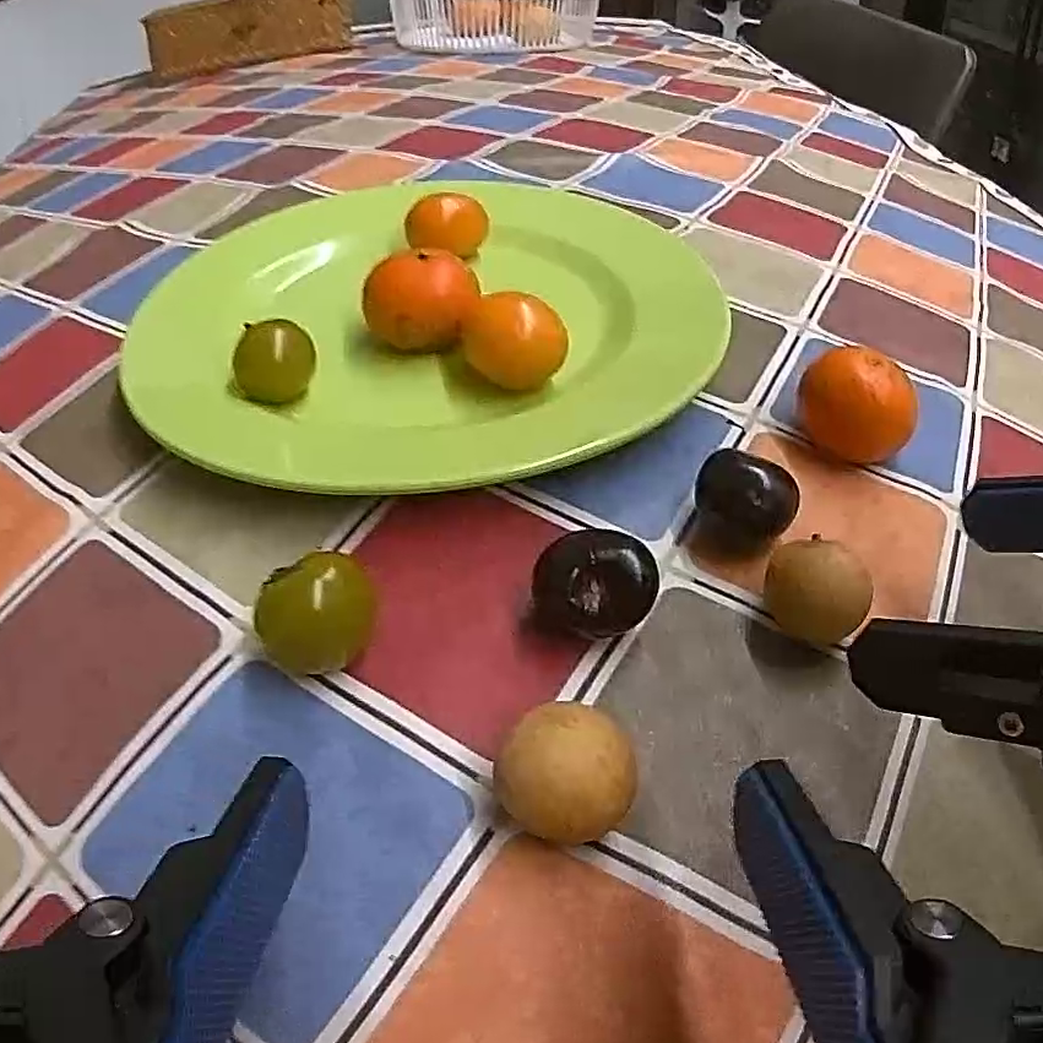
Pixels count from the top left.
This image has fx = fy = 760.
camera-relative depth of the green tomato at (314,608) versus the small orange at (416,298): farther or closer? Answer: closer
So if the small orange at (416,298) were to go to where the green plate at (381,419) is, what's that move in the camera's left/right, up/down and forward/back? Answer: left 1 cm, down 4 cm, back 0 cm
Is the width of the green tomato at (314,608) smaller than 7 cm? Return a boolean. Answer: true
right or left: to end up in the horizontal centre of the frame, which way does the green tomato at (314,608) move? Answer: right
Would getting the white basket at (477,10) to the green plate at (381,419) involve moving it closer to the camera or farther from the camera? Answer: closer
